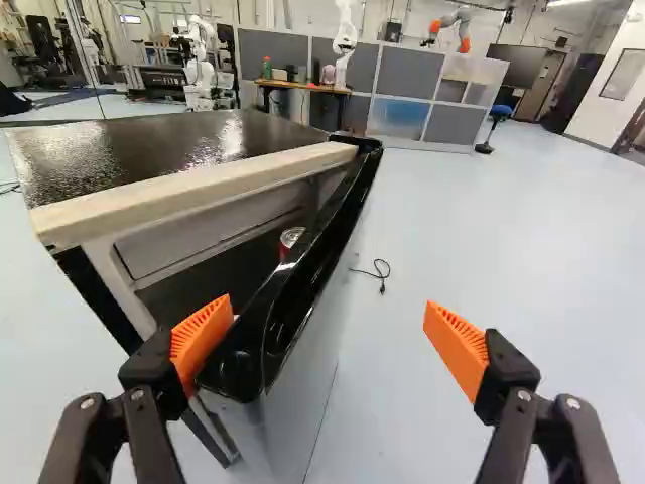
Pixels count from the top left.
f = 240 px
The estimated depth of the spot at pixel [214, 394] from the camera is 127 millimetres.
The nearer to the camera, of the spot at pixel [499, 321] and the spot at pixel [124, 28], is the spot at pixel [499, 321].
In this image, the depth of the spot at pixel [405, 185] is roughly 2504 millimetres.
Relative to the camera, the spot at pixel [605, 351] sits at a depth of 1099 millimetres.
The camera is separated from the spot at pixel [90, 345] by 872 millimetres.
